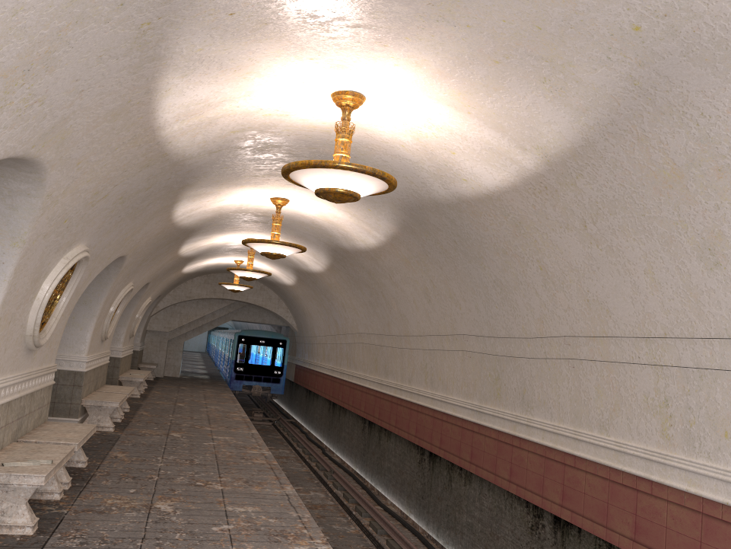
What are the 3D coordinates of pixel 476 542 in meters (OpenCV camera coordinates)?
(1.50, 3.61, 9.07)

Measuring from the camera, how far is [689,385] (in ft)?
17.5

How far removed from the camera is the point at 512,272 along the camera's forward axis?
7602 millimetres

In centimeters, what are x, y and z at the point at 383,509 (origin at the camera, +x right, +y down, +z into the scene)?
(33, 423, 1217)

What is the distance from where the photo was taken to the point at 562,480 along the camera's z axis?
706cm

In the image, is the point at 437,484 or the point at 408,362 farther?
the point at 408,362

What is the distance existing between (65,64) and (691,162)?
387 centimetres

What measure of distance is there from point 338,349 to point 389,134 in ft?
39.6

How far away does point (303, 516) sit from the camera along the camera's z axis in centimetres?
719

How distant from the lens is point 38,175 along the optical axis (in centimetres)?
484

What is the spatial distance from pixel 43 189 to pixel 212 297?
768 inches

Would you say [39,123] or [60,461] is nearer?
[39,123]

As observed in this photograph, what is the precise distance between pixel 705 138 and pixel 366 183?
2.55 meters

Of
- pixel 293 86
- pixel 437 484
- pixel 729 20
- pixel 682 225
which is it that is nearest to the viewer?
pixel 729 20

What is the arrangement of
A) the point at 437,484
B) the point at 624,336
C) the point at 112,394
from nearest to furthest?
1. the point at 624,336
2. the point at 437,484
3. the point at 112,394

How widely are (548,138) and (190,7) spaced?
2.90m

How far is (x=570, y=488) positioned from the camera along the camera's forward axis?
6.91m

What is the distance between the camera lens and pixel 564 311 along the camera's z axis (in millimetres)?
6904

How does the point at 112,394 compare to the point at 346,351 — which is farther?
the point at 346,351

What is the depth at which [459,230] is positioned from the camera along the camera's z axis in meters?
8.10

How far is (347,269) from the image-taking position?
13.8 meters

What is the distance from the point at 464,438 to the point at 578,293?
151 inches

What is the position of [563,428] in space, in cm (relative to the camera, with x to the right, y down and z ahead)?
(210, 163, 713)
